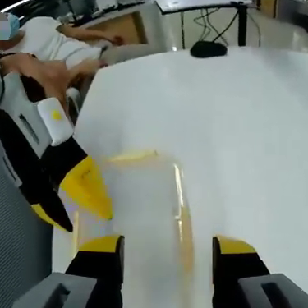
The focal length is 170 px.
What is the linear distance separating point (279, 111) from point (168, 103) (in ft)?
0.691

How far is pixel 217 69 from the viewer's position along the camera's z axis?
34.7cm

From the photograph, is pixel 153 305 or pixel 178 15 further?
pixel 178 15

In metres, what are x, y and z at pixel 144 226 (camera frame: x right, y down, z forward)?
(-0.012, 0.092, 0.206)

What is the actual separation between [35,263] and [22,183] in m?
0.202

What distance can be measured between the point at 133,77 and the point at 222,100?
0.745 feet

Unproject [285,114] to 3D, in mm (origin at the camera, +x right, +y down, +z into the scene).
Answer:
(236, -75, 244)

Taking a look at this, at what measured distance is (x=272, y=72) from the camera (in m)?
0.312

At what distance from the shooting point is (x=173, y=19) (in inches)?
64.12

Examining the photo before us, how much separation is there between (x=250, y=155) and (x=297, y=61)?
41.9cm

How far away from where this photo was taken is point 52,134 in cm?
9.5

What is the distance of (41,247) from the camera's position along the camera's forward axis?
23.0 centimetres

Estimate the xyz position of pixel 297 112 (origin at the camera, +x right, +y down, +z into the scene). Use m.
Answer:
(0.270, -0.084, 0.240)

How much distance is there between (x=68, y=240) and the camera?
0.217 meters

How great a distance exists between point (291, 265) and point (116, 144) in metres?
0.318

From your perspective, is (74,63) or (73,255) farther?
(74,63)

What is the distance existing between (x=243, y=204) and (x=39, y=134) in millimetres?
222

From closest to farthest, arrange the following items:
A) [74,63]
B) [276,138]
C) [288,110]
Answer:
[276,138], [288,110], [74,63]

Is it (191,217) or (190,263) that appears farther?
(191,217)

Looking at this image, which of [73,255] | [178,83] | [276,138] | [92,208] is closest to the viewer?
[92,208]

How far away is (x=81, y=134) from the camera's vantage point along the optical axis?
32.9 centimetres

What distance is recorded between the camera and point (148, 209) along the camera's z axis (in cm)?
21.8

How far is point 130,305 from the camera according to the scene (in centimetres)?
15.2
